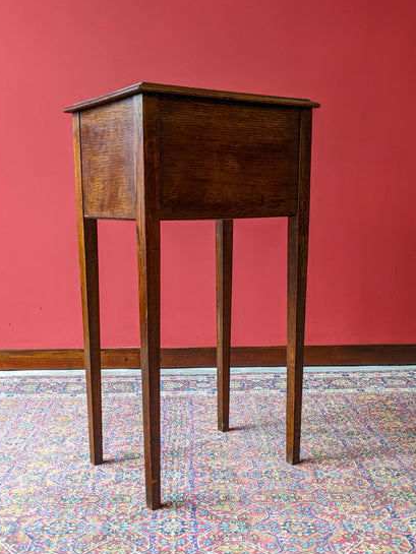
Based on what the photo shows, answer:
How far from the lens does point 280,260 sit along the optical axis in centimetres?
237

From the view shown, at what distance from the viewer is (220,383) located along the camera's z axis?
1.76 metres

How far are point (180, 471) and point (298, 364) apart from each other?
0.39 meters

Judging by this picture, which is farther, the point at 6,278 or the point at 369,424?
the point at 6,278

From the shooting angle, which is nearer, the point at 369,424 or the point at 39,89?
the point at 369,424

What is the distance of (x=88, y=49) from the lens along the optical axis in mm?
2263

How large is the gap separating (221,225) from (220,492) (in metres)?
0.70

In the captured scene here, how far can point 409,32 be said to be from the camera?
2317mm

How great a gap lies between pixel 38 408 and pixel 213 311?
75 cm

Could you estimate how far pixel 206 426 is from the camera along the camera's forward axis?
1808 mm

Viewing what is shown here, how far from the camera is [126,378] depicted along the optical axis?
228cm

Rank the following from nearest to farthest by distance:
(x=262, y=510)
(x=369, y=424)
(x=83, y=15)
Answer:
(x=262, y=510) → (x=369, y=424) → (x=83, y=15)

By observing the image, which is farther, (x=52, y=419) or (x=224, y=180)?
(x=52, y=419)

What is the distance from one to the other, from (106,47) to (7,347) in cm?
117

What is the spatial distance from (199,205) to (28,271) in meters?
1.23

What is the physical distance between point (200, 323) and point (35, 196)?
78cm

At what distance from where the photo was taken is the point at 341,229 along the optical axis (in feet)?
7.78

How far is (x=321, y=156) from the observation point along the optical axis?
2339 mm

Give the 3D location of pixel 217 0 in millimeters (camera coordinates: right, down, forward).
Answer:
(32, -987, 2267)

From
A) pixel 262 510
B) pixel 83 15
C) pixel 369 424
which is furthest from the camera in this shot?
pixel 83 15

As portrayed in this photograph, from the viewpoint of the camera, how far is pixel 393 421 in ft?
6.07

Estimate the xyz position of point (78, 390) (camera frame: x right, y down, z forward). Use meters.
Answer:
(-0.45, 0.40, 2.14)

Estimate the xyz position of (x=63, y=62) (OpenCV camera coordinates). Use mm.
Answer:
(-521, -772, 2262)
